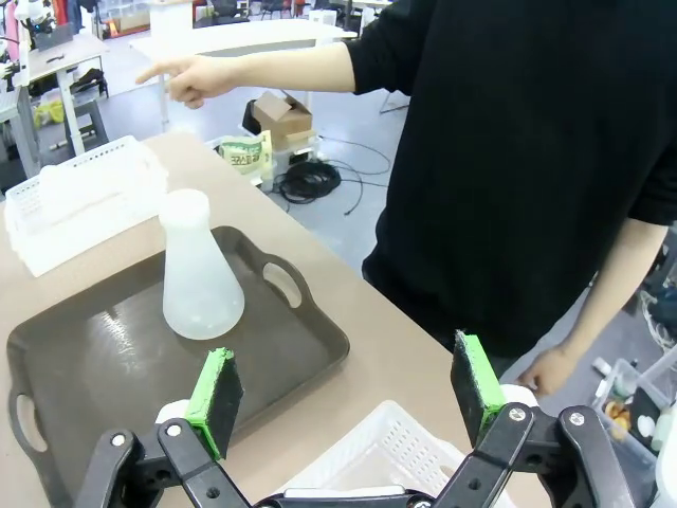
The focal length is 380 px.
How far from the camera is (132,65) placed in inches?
150.48

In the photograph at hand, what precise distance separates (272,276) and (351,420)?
8.65 inches

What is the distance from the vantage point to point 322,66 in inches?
19.12

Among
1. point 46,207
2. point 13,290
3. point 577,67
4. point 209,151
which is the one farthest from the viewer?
point 209,151

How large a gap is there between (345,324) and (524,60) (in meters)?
0.375

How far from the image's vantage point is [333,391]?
0.419 meters

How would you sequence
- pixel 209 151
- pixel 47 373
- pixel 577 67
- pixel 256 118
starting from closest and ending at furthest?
1. pixel 577 67
2. pixel 47 373
3. pixel 209 151
4. pixel 256 118

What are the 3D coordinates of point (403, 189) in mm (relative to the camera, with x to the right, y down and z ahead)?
(88, -100, 516)

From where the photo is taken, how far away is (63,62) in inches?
55.36

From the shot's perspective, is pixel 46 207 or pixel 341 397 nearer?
pixel 341 397

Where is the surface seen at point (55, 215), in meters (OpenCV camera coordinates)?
(-0.493, -0.084, 0.538)

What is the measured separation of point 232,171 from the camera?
714 millimetres

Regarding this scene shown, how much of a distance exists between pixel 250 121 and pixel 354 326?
1969 millimetres

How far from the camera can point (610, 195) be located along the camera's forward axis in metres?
0.327

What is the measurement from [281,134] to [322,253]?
1.597 metres

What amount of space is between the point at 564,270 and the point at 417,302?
23.8cm

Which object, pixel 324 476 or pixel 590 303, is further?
pixel 590 303

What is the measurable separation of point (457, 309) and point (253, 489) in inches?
13.99

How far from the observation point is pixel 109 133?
2574mm

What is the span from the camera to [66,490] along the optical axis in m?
0.277

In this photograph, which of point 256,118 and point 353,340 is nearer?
point 353,340

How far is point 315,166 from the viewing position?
6.997 ft

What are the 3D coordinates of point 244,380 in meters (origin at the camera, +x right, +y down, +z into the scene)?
(-0.106, 0.131, 0.410)
